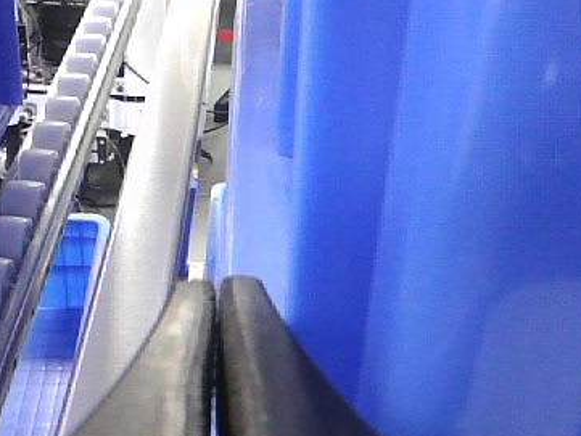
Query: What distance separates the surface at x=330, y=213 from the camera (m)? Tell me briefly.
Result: Estimated at 0.121 m.
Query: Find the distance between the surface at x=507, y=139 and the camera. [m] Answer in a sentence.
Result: I'd say 0.095 m.
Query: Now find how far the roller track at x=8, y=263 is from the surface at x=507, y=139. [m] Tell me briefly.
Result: 0.352 m or so.
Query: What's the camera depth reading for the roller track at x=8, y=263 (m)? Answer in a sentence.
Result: It's 0.401 m away.
